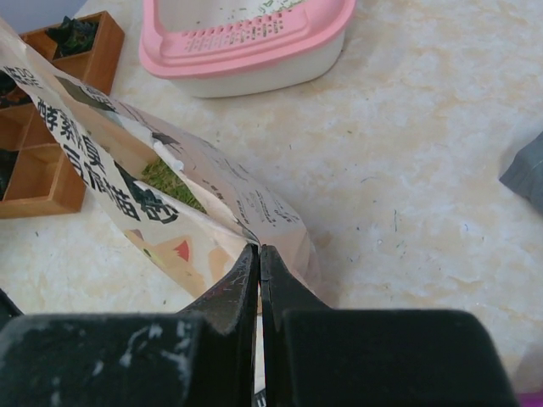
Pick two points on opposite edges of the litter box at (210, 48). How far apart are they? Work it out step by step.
True size: about 25.6 cm
Opposite edges: (139, 48), (341, 48)
Apparent size = 341 - 139 = 202 px
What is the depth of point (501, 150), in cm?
34.0
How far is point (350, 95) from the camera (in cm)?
41.5
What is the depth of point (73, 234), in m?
0.46
